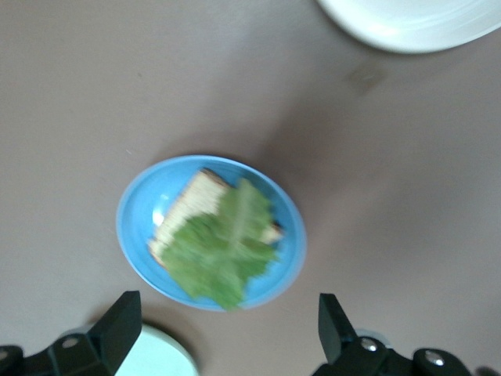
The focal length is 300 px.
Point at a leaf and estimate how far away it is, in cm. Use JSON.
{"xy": [216, 252], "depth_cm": 32.2}
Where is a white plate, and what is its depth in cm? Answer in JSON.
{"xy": [405, 27], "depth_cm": 22.9}
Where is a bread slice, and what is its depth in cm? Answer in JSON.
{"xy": [199, 199], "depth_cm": 31.0}
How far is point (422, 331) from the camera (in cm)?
39.4
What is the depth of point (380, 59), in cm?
25.2
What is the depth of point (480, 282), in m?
0.350
